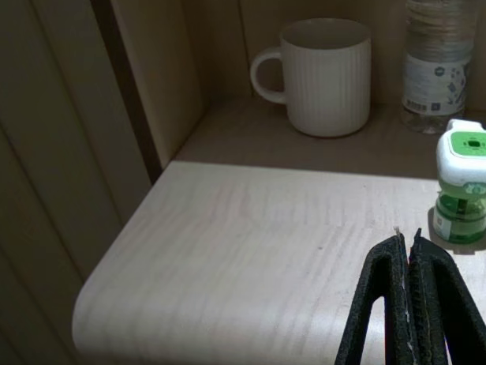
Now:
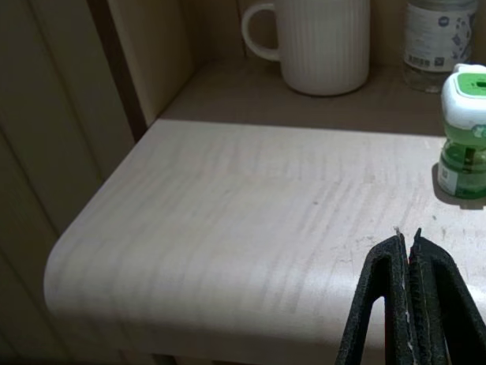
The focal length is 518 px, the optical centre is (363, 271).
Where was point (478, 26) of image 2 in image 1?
[472, 73]
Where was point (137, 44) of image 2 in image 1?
[154, 95]
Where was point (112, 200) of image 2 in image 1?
[132, 244]
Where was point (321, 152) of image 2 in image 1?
[325, 195]
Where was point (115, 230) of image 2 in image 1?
[136, 274]
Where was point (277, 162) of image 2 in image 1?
[284, 205]
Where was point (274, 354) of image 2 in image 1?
out of view
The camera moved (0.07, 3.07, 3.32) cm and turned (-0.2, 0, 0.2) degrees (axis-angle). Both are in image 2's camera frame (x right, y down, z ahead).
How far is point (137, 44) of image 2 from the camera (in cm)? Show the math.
In image 1: (154, 95)
Lens distortion: small
Corrected for the turn = (154, 95) rotated by (0.2, 0, -0.2) degrees = (153, 94)
Parallax in y = 94 − 44 = 50 px
Pixels from centre = 94 − 271 = -177 px
Depth = (focal length × move down − pixels from centre × move ahead) / parallax = (518 × 3.07 − (-177) × 3.32) / 50 = (1590.26 − (-587.64)) / 50 = 2177.9 / 50 = 43.6 cm
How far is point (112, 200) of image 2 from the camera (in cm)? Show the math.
In image 1: (132, 244)
Lens distortion: small
Corrected for the turn = (132, 244) rotated by (0.2, 0, -0.2) degrees = (132, 243)
Parallax in y = 243 − 200 = 43 px
Pixels from centre = 243 − 271 = -28 px
Depth = (focal length × move down − pixels from centre × move ahead) / parallax = (518 × 3.07 − (-28) × 3.32) / 43 = (1590.26 − (-92.96)) / 43 = 1683.22 / 43 = 39.1 cm
